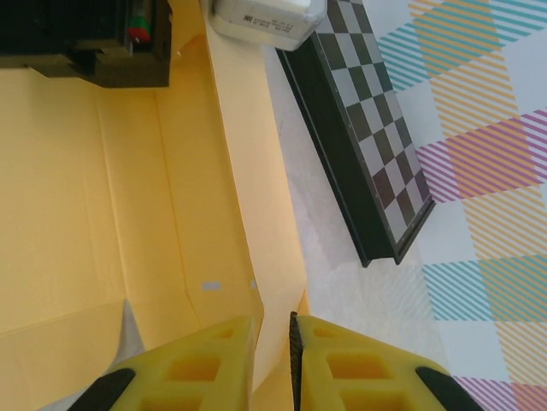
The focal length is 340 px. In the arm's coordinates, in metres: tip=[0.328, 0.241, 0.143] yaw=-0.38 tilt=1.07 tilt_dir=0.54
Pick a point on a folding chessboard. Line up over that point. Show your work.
Folding chessboard: pixel (337, 73)
Spot straight below the gripper: (91, 326)
Offset right in the image ≈ 0.189 m
Offset up in the image ≈ 0.248 m
Image right, in the arm's axes = (cos(yaw), sin(yaw)) = (cos(-0.38), sin(-0.38)) = (0.929, -0.371)
Image up, in the arm's axes = (-sin(yaw), cos(yaw)) = (0.371, 0.929)
Move = offset right · image right + offset up · image up = 0.189 · (0.929, -0.371) + 0.248 · (0.371, 0.929) = (0.268, 0.160) m
Goal = tip + move = (0.328, 0.241) + (0.268, 0.160) = (0.596, 0.401) m
Length of the move = √(0.268² + 0.160²) = 0.312 m
Already lined up (within 0.02 m)? 0.312 ≥ 0.02, so no
